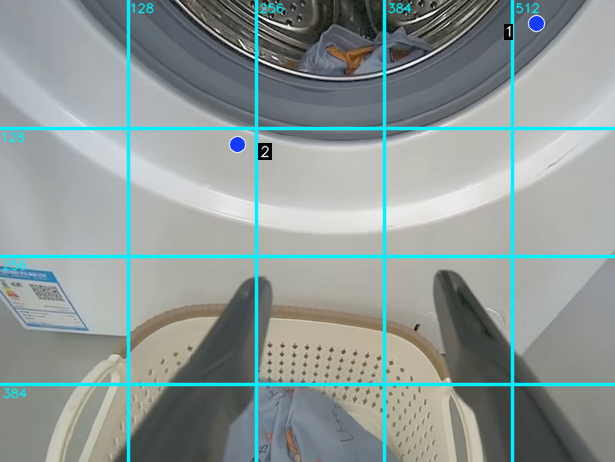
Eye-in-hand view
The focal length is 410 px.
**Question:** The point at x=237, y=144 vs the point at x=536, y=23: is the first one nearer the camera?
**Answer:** No.

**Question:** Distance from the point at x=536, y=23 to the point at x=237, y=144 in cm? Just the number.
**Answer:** 21.3

